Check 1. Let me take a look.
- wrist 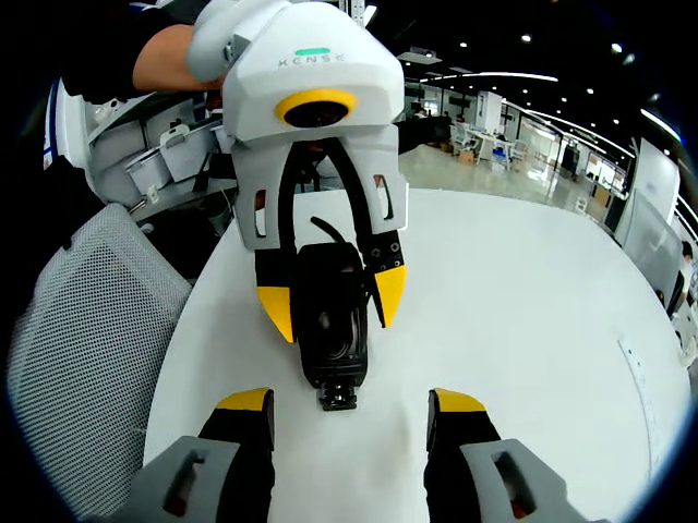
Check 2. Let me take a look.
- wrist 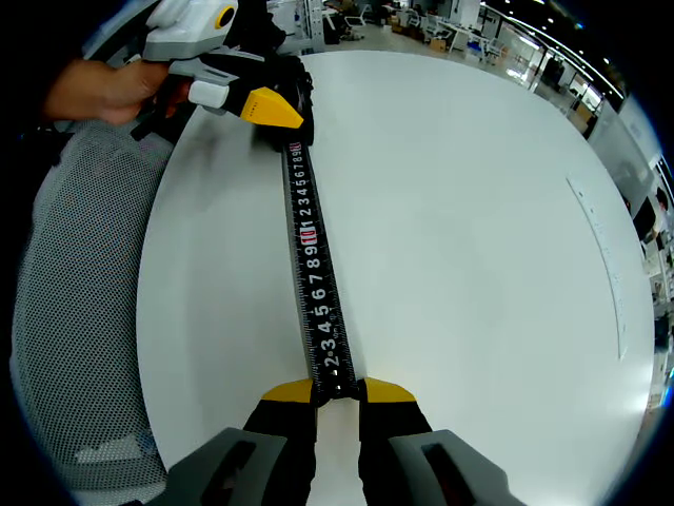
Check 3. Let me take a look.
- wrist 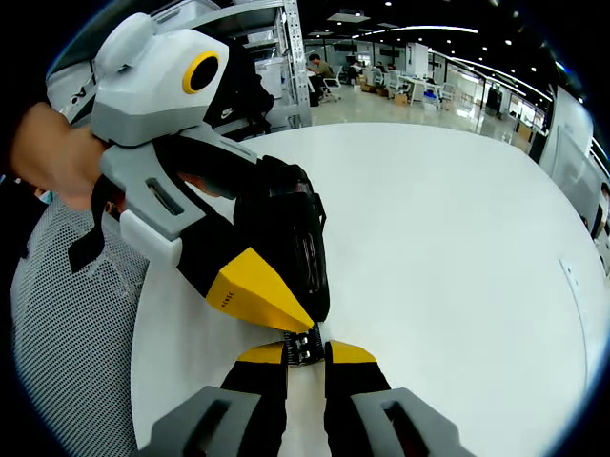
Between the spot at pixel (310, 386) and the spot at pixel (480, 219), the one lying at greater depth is the spot at pixel (480, 219).
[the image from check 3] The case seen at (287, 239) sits 10.4 centimetres from the camera.
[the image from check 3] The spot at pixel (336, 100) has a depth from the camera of 307.9 centimetres.
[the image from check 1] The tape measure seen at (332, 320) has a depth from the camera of 12.0 centimetres.
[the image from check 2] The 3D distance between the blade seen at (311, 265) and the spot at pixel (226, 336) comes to 7.8 centimetres.
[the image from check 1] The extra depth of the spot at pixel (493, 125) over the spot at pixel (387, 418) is 293.2 centimetres.
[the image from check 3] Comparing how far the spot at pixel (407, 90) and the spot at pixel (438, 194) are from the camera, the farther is the spot at pixel (407, 90).
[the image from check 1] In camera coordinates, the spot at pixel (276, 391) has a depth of 15.4 centimetres.
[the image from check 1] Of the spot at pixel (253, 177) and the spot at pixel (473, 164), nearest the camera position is the spot at pixel (253, 177).
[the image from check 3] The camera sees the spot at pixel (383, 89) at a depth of 315.5 centimetres.
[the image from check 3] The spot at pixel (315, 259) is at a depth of 10.7 centimetres.
